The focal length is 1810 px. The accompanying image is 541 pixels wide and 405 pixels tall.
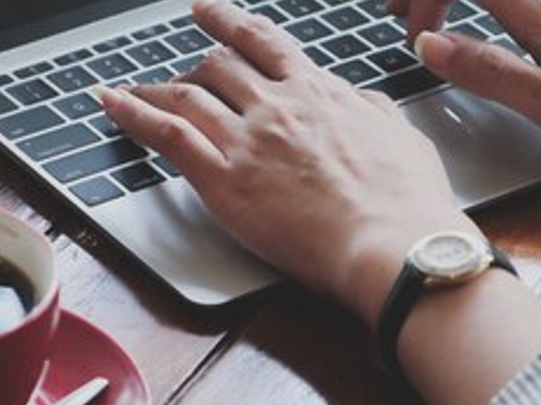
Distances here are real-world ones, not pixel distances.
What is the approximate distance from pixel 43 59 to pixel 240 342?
0.25m

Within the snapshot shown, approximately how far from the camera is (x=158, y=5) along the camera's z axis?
1.07 m

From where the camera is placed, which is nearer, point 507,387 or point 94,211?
point 507,387

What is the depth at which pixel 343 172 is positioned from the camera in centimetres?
88

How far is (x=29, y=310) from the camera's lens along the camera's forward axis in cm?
73

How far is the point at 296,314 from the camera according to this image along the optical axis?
868 mm

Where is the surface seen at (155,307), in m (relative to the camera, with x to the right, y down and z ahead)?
(-0.06, 0.05, 0.87)

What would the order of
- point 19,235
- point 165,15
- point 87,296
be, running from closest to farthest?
point 19,235 < point 87,296 < point 165,15

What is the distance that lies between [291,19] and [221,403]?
0.33 m

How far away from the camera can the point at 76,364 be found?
0.80m

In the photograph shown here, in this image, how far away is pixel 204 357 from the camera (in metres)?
0.84

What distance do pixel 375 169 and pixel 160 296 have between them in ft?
0.40

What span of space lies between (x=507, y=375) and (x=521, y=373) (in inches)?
0.5

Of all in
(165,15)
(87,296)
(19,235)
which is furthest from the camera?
(165,15)

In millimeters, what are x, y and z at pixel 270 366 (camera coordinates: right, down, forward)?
(0, 76, 836)

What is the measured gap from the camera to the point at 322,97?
94 cm

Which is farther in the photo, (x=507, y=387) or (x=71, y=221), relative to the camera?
(x=71, y=221)

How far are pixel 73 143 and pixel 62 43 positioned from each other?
10cm

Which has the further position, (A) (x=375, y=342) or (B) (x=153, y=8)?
(B) (x=153, y=8)

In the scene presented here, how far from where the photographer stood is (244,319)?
34.1 inches

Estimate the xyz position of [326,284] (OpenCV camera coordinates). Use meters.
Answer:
(0.03, 0.04, 0.85)

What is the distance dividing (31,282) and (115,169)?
0.21m

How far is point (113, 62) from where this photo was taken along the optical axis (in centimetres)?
102
